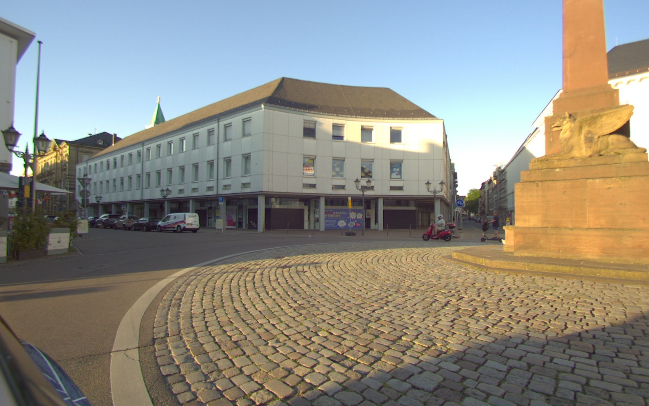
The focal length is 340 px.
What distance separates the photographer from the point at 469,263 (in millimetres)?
8392

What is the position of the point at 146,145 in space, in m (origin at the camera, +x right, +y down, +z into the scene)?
(-24.47, -7.66, 47.70)

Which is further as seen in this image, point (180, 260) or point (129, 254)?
point (129, 254)

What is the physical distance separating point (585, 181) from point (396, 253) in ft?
18.1

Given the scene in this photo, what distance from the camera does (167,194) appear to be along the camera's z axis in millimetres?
35636

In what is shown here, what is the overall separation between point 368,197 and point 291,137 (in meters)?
10.1

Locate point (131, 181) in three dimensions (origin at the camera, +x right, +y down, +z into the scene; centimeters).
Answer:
(-2823, -290, 5071)

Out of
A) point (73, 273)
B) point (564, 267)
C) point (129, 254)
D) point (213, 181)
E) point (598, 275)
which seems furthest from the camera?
point (213, 181)

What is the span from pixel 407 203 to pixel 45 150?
39535mm

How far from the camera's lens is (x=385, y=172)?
3555 cm

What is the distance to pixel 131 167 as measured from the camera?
51.0 meters

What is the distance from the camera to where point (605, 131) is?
7.73 meters

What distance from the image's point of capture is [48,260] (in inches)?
449

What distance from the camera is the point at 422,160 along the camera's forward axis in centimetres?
3572

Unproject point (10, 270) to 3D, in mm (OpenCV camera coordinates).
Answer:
(-8537, 1834, 9313)

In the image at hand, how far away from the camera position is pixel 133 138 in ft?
211

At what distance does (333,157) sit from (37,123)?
80.7ft

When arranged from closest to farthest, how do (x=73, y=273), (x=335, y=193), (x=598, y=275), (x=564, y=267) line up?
(x=598, y=275), (x=564, y=267), (x=73, y=273), (x=335, y=193)

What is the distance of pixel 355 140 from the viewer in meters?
35.2

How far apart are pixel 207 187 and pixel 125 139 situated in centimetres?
4448

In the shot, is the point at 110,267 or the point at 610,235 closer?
the point at 610,235

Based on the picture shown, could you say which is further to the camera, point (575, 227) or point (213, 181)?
point (213, 181)

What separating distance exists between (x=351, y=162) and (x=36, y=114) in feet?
85.7
